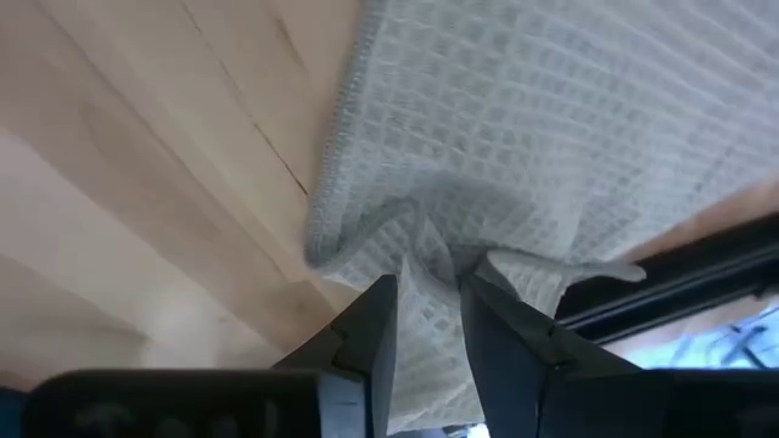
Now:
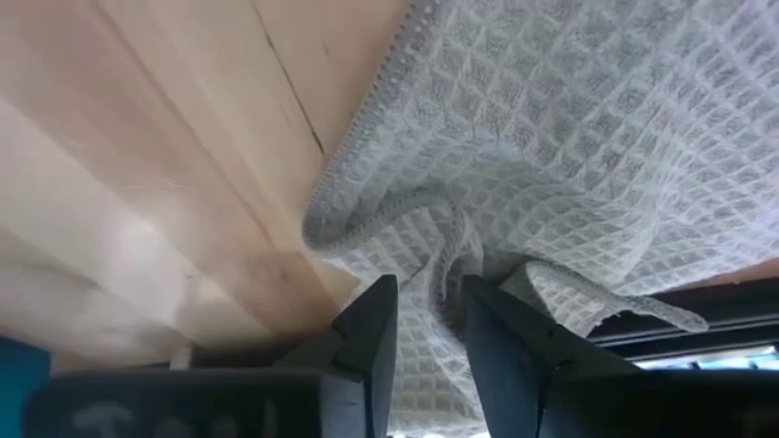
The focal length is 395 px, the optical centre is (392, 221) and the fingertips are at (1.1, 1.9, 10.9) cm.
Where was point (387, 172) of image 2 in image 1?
[357, 199]
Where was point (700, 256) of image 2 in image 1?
[628, 219]
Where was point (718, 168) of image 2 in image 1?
[602, 145]
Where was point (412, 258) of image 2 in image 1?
[393, 264]
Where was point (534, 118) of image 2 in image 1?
[441, 139]
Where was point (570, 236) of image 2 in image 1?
[508, 221]
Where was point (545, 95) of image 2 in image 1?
[444, 123]
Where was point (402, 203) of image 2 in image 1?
[374, 220]
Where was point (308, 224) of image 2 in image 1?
[308, 252]
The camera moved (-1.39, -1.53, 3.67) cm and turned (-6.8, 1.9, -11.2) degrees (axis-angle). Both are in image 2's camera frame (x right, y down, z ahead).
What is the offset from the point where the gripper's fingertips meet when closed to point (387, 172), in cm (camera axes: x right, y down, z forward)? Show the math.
Same point in image 1: (357, 199)
Lens distortion: small
Corrected for the turn = (357, 199) rotated by (6.8, -1.9, 11.2) degrees = (353, 144)
Shift in x = 353 − 387 = -34 px
Pixels from centre = 353 − 392 = -39 px
Depth = (focal length × move right − pixels from centre × move ahead) ÷ shift = (395 × (-1.39) − (-39) × 3.67) ÷ (-34) = (-549.05 − (-143.13)) ÷ (-34) = -405.92 ÷ (-34) = 11.9 cm
Right of the camera = (x − centre x) × depth ÷ focal length = (387 − 392) × 11.9 ÷ 395 = -0.2 cm
Down from the camera = (y − centre y) × depth ÷ focal length = (172 − 221) × 11.9 ÷ 395 = -1.5 cm
From the fingertips = (right, down, depth) − fingertips = (-0.2, -1.5, 11.9) − (1.1, 1.9, 10.9) = (-1.3, -3.4, 1.0) cm
Would closing now pinch that exact spot? no
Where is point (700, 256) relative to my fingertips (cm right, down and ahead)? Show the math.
Same point in image 1: (628, 219)
Lens distortion: small
Corrected for the turn = (628, 219) rotated by (6.8, -1.9, 11.2) degrees = (611, 217)
Shift in x = 611 − 700 = -89 px
Pixels from centre = 611 − 392 = 219 px
Depth = (focal length × move right − pixels from centre × move ahead) ÷ shift = (395 × (-1.39) − 219 × 3.67) ÷ (-89) = (-549.05 − 803.73) ÷ (-89) = -1352.78 ÷ (-89) = 15.2 cm
Right of the camera ≈ 12.0 cm
Down from the camera ≈ 1.4 cm
From the fingertips = (right, down, depth) − fingertips = (12.0, 1.4, 15.2) − (1.1, 1.9, 10.9) = (10.9, -0.5, 4.3) cm
Would closing now pinch that exact spot? no
